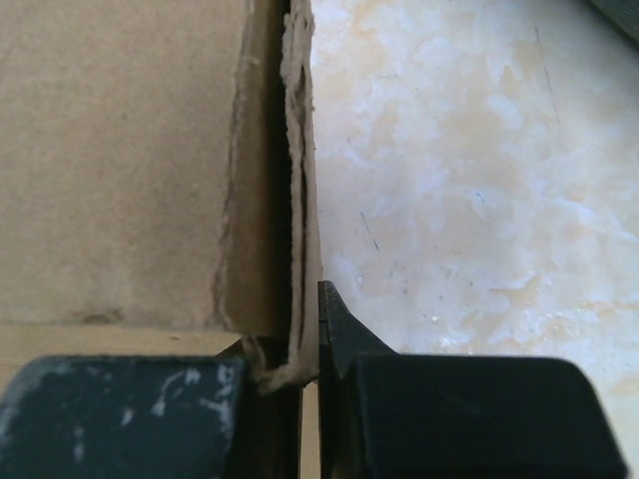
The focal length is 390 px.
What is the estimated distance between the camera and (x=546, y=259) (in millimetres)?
210

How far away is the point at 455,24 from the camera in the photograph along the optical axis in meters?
0.247

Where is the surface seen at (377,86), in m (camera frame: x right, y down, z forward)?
(0.036, -0.097, 0.242)

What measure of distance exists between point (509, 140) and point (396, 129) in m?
0.066

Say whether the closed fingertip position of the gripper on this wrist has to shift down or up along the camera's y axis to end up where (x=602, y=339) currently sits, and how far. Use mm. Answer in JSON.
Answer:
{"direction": "down", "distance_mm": 30}

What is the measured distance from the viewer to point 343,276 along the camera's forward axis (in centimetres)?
21.8

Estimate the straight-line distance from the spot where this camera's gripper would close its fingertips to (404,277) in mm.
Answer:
83

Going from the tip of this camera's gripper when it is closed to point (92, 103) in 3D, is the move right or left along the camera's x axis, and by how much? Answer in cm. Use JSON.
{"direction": "left", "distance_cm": 3.6}

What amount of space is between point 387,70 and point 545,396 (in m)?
0.245

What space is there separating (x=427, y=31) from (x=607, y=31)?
0.353 feet

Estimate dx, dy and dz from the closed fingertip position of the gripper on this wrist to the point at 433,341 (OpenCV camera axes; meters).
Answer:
(0.064, 0.032, 0.057)

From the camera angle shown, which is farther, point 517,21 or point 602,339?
point 517,21

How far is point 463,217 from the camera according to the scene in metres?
0.220

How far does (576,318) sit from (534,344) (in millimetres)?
26

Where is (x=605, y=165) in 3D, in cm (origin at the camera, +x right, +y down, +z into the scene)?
(16.2, -4.4, 21.9)

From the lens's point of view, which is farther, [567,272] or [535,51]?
[535,51]

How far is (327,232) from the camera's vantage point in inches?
8.83

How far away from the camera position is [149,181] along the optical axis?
6.3 cm

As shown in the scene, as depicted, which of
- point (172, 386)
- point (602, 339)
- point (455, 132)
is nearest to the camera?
point (172, 386)

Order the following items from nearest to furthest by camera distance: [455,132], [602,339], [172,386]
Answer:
1. [172,386]
2. [602,339]
3. [455,132]

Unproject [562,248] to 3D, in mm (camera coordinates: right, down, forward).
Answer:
(132, 3, 211)

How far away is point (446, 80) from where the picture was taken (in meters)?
0.239

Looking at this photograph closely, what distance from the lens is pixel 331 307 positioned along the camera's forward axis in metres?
0.116

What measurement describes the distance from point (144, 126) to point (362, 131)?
0.609ft

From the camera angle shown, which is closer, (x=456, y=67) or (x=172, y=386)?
(x=172, y=386)

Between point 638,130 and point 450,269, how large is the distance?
137 mm

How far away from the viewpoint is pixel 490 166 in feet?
0.737
